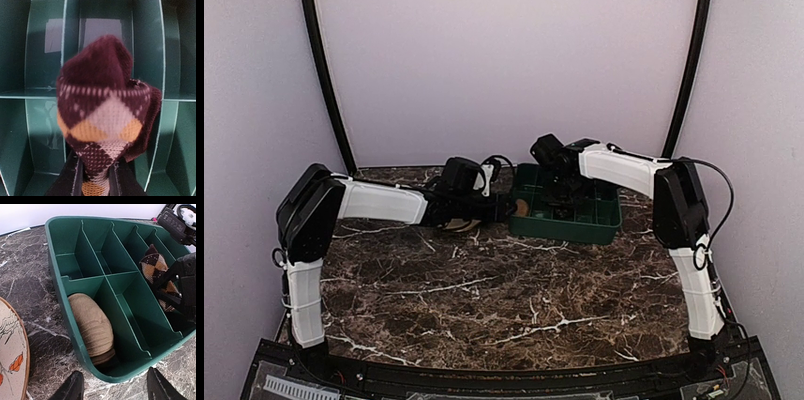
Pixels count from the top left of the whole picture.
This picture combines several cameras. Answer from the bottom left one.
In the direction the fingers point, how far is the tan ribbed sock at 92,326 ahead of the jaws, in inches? Around 2.7 in forward.
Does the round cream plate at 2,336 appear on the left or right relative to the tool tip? Should be left.
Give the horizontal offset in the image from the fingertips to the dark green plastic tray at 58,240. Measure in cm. Something like 9.5 cm left.
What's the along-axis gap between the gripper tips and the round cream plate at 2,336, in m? About 0.050 m.
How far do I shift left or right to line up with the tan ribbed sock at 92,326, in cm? Around 2.5 cm left.
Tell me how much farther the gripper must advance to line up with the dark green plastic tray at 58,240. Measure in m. Around 0.181 m to go.
